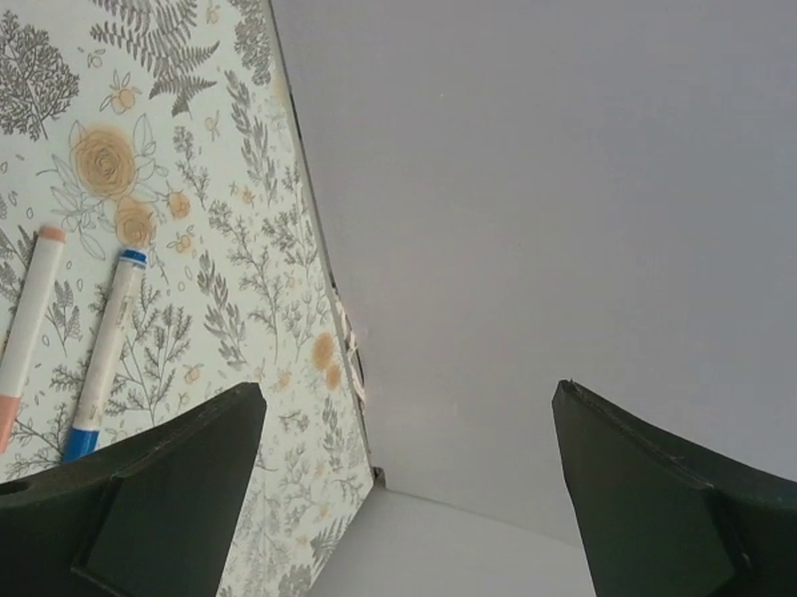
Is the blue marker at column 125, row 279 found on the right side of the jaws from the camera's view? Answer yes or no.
no
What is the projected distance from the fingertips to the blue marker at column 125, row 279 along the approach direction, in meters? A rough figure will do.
0.15 m
